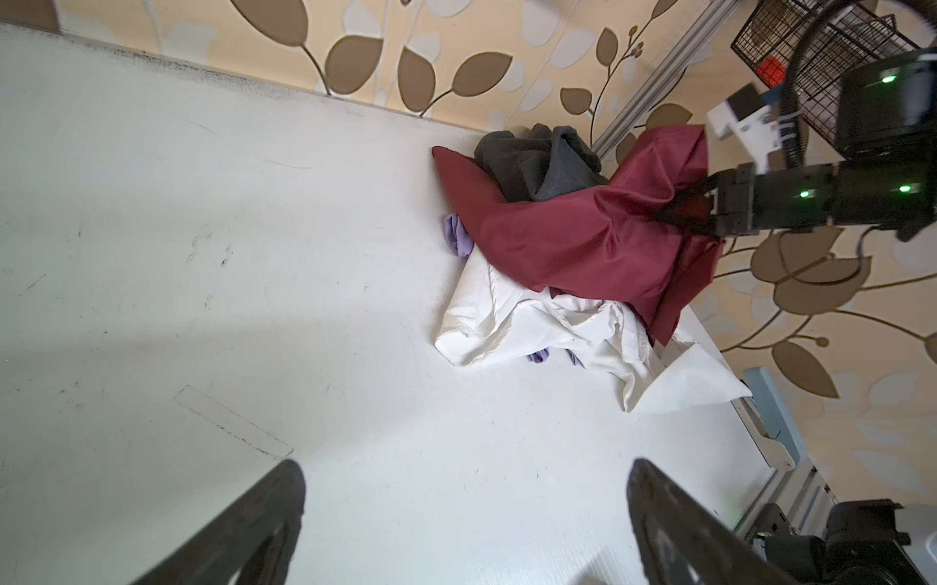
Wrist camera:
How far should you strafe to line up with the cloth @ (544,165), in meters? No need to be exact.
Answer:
0.11 m right.
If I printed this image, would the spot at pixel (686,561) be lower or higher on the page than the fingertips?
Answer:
Lower.
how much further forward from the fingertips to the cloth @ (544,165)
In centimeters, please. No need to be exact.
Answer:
40 cm.
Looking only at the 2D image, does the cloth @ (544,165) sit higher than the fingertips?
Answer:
Yes.
